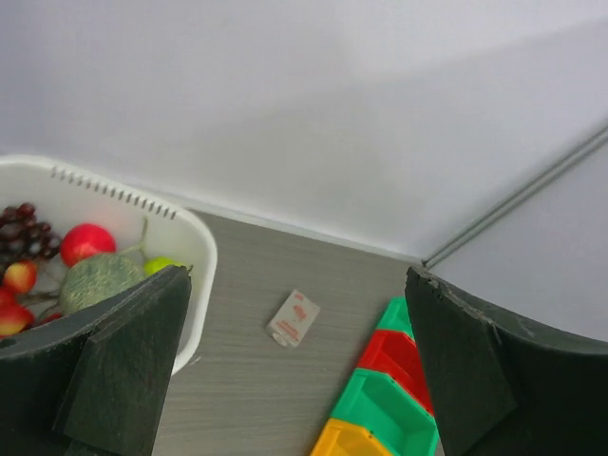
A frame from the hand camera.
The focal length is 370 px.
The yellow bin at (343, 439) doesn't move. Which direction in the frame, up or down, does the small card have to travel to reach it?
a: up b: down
b

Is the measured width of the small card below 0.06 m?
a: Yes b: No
b

